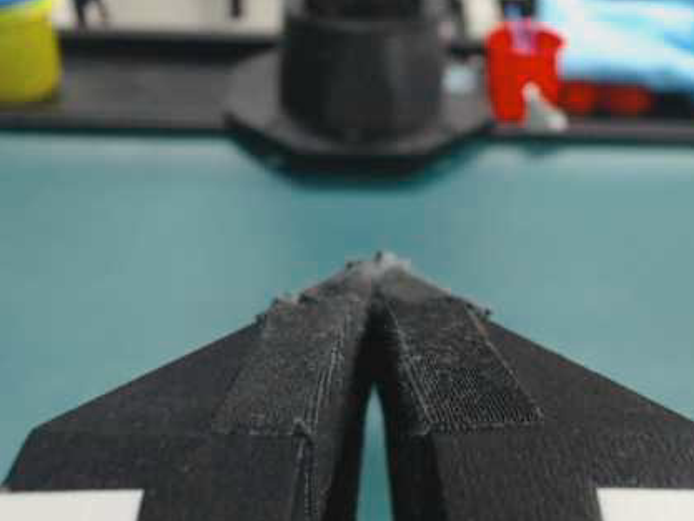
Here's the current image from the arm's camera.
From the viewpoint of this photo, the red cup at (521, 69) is 78.9 centimetres away.
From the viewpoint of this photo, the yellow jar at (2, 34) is 74.7 centimetres away.
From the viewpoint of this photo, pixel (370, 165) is 71.0 centimetres away.
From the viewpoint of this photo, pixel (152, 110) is 77.0 centimetres away.
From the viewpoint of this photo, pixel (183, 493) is 6.5 centimetres away.
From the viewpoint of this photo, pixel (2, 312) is 57.5 centimetres away.
